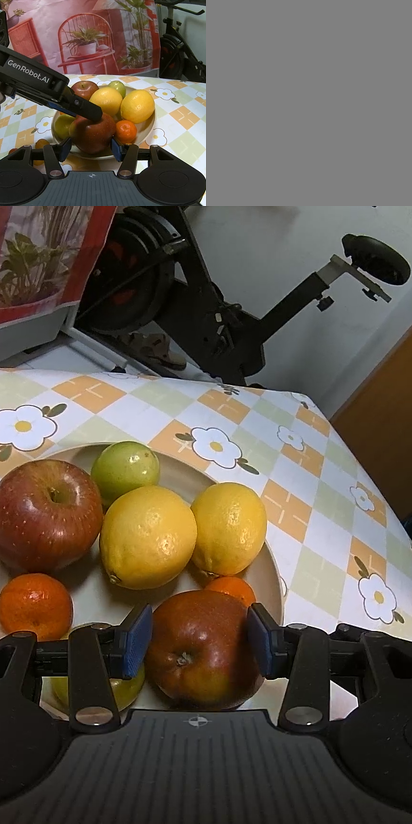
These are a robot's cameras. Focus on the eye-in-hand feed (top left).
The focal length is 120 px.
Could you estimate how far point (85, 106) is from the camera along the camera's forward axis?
12.2 centimetres

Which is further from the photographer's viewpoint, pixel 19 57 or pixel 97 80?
pixel 97 80

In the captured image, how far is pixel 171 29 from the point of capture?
82.4 cm

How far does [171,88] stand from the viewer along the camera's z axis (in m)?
0.290

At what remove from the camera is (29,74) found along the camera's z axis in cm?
6.8

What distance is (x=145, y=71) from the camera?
109.5 cm

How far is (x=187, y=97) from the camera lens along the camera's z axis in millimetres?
249

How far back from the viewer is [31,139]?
21.5cm

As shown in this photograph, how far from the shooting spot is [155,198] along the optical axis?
1.36 inches

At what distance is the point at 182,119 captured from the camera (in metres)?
0.196

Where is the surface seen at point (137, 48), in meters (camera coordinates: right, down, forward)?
(0.311, -0.485, 0.943)

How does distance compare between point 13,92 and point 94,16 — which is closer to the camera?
point 13,92

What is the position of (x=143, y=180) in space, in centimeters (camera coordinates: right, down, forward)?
(2.2, 3.9, 4.9)

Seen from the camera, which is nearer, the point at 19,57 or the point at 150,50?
the point at 19,57

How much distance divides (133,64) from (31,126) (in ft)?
3.218

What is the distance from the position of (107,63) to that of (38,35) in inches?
22.69

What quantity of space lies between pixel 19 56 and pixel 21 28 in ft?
2.804

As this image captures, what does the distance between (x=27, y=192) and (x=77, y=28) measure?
0.903 metres

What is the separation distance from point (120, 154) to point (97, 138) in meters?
0.034

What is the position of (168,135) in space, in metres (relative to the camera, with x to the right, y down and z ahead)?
(0.113, 0.052, 0.176)

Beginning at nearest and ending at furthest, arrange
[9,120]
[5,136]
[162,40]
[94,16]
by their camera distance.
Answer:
1. [5,136]
2. [9,120]
3. [94,16]
4. [162,40]

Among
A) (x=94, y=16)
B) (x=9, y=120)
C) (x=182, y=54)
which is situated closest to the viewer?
(x=9, y=120)
